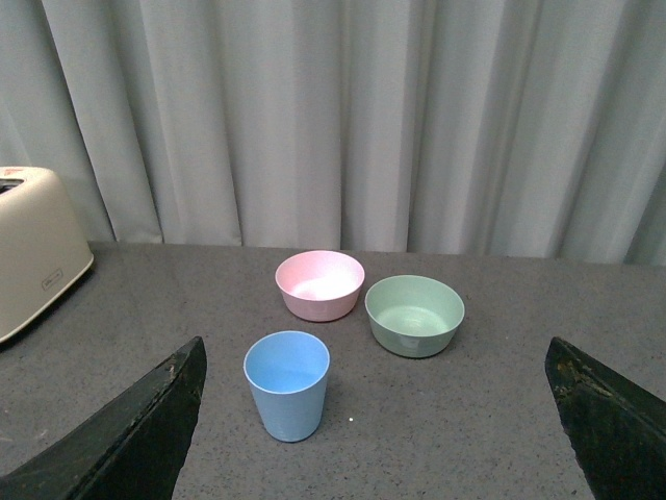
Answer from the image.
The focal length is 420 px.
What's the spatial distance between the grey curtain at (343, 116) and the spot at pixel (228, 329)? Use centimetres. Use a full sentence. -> The spot at pixel (228, 329) lies at a distance from the grey curtain at (343, 116) of about 34.0 centimeters.
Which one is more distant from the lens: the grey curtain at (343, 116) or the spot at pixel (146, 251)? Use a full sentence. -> Measured from the camera, the farther of the grey curtain at (343, 116) and the spot at pixel (146, 251) is the spot at pixel (146, 251).
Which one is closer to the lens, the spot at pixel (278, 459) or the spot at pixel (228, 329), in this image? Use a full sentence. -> Of the spot at pixel (228, 329) and the spot at pixel (278, 459), the one nearer the lens is the spot at pixel (278, 459).
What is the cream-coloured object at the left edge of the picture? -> It looks like a toaster.
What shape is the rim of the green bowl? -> The rim of the green bowl is round.
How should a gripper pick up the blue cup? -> Grip it gently by its sides or pinch one wall at the rim, keeping it upright.
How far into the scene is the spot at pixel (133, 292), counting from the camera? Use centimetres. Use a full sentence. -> The range from the camera to the spot at pixel (133, 292) is 59.9 centimeters.
